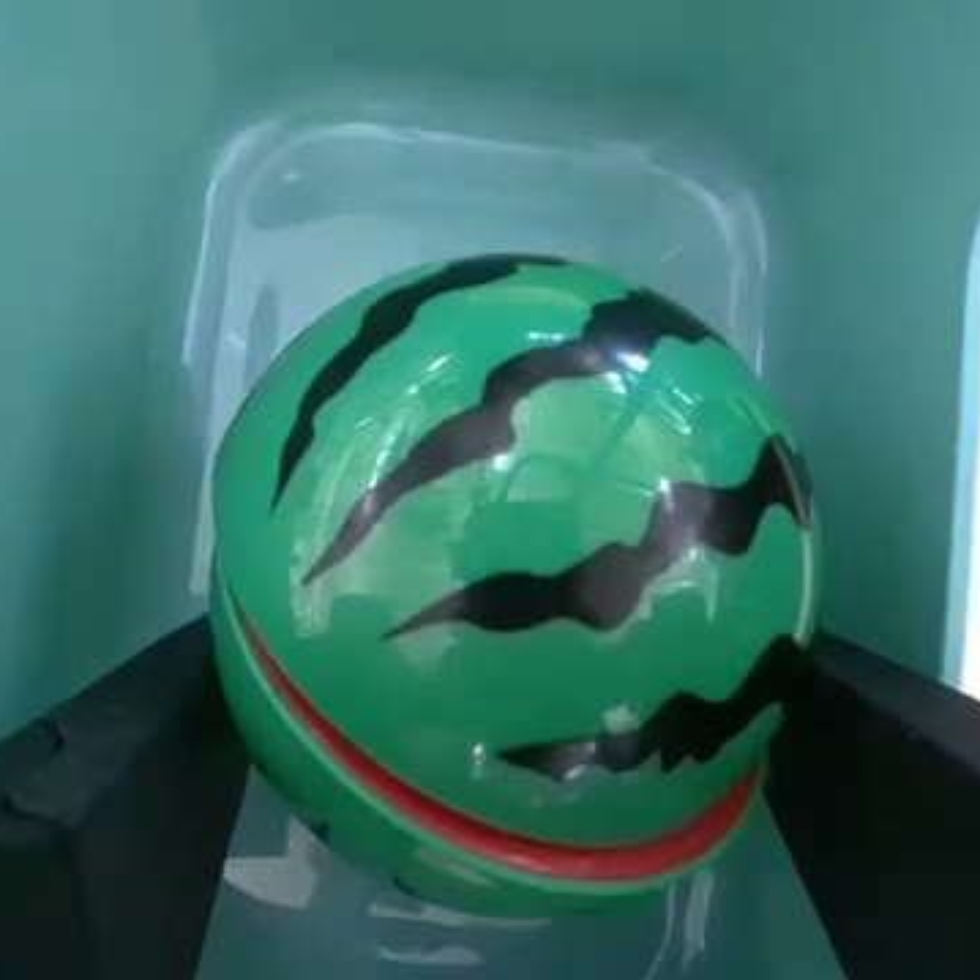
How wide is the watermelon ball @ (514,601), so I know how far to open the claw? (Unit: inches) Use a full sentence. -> Width-wise, the watermelon ball @ (514,601) comes in at 2.1 in.
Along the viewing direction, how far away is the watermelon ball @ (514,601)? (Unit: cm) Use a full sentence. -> The watermelon ball @ (514,601) is at a depth of 7.2 cm.
